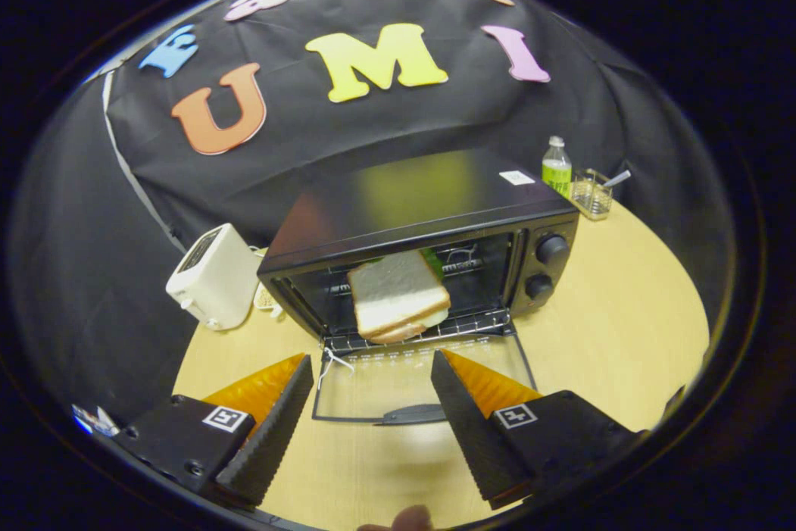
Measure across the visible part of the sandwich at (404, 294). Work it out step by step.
Real size ≈ 10.1 cm
Edges: (355, 311), (442, 282)
Size in the image = √((442 − 355)² + (311 − 282)²) = 92 px
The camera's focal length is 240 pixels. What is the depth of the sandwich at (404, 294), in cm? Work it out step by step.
Depth = focal length × real size / size in the image = 240 × 10.1 / 92 = 26.3 cm
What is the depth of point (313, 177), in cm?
64.5
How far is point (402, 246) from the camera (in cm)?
19.2
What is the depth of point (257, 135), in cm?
53.8
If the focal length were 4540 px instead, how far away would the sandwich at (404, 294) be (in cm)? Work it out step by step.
Depth = focal length × real size / size in the image = 4540 × 10.1 / 92 = 498.4 cm
